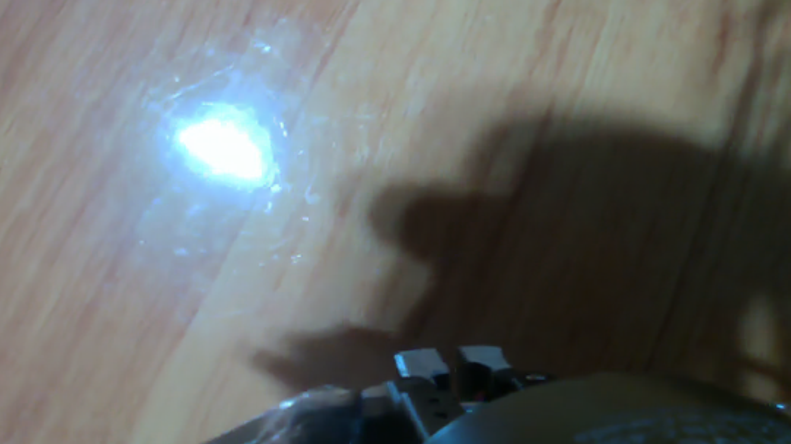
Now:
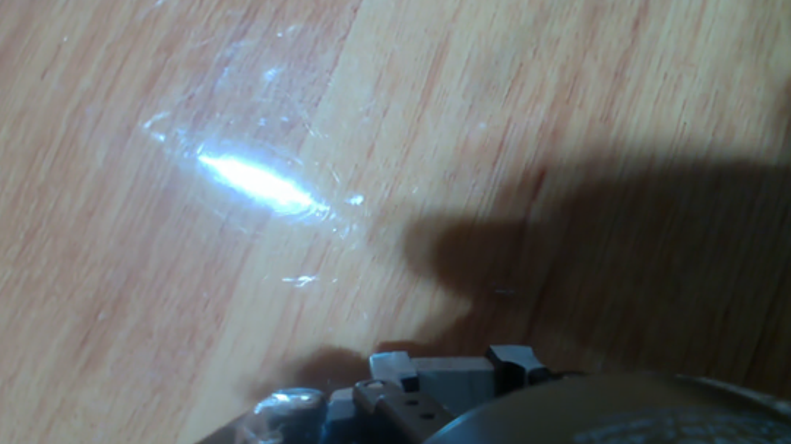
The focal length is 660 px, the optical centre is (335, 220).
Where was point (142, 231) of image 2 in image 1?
[64, 341]
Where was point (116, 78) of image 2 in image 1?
[50, 202]
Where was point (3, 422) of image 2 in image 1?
out of view
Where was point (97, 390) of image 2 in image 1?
out of view
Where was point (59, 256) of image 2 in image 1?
out of view
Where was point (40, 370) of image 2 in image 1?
out of view
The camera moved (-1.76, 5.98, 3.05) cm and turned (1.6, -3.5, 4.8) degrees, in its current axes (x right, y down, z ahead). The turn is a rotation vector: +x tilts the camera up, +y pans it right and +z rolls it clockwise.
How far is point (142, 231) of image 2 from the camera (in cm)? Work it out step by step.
Same point in image 1: (64, 341)
Lens distortion: small
Corrected for the turn = (64, 341) rotated by (-1.6, 3.5, -4.8) degrees = (120, 377)
Shift in y = 377 − 231 = 146 px
Pixels from centre = 377 − 220 = 157 px
Depth = (focal length × move down − pixels from centre × move ahead) ÷ shift = (660 × 5.98 − 157 × 3.05) ÷ 146 = (3946.8 − 478.85) ÷ 146 = 3467.95 ÷ 146 = 23.8 cm
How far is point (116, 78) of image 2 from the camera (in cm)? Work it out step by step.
Same point in image 1: (50, 202)
Lens distortion: small
Corrected for the turn = (50, 202) rotated by (-1.6, 3.5, -4.8) degrees = (97, 242)
Shift in y = 242 − 78 = 164 px
Pixels from centre = 242 − 220 = 22 px
Depth = (focal length × move down − pixels from centre × move ahead) ÷ shift = (660 × 5.98 − 22 × 3.05) ÷ 164 = (3946.8 − 67.1) ÷ 164 = 3879.7 ÷ 164 = 23.7 cm
